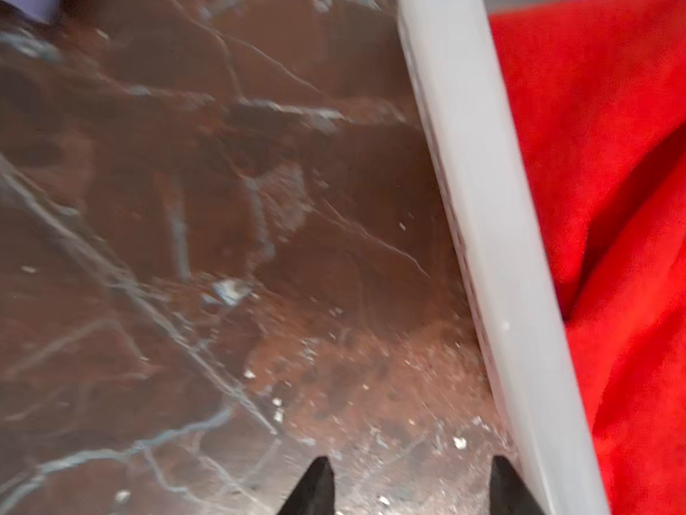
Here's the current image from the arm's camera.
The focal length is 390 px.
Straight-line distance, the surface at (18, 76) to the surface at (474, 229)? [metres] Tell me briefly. Measured point to point, the surface at (18, 76) and the surface at (474, 229) are 0.173 metres apart.
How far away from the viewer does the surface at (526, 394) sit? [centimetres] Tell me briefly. Along the camera's viewing axis, the surface at (526, 394) is 7.1 centimetres out.
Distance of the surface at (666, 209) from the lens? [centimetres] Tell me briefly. In this image, the depth of the surface at (666, 209) is roughly 8.7 centimetres.
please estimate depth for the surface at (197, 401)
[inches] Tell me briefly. The z-distance from the camera to the surface at (197, 401) is 6.6 inches.
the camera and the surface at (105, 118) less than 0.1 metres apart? no
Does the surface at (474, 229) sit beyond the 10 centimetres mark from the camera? no
